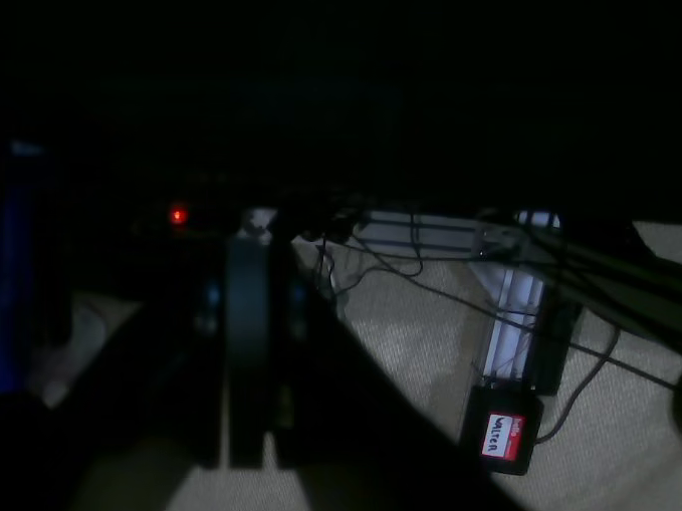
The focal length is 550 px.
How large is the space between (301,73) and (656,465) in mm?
1138

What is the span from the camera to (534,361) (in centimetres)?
93.8

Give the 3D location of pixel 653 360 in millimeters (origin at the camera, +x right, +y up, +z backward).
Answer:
(511, -180, -1004)

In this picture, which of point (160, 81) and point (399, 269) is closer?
point (160, 81)

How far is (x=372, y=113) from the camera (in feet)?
0.472

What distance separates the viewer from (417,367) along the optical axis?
3.144 feet

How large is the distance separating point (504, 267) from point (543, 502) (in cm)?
47.4

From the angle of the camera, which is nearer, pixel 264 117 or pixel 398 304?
pixel 264 117

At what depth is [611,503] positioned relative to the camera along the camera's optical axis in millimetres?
1052

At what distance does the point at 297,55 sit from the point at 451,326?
33.24 inches

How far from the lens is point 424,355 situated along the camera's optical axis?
0.955 m

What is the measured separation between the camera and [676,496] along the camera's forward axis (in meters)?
1.052

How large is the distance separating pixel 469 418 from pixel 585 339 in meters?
0.236

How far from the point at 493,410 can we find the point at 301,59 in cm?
89.3

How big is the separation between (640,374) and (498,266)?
338mm

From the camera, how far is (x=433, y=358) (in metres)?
0.956

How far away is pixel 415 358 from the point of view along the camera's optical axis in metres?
0.955

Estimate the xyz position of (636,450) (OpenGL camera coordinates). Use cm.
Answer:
(50.8, -34.5, -103.6)

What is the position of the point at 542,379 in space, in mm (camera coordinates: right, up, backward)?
(320, -204, -942)

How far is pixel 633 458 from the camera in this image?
1039 millimetres
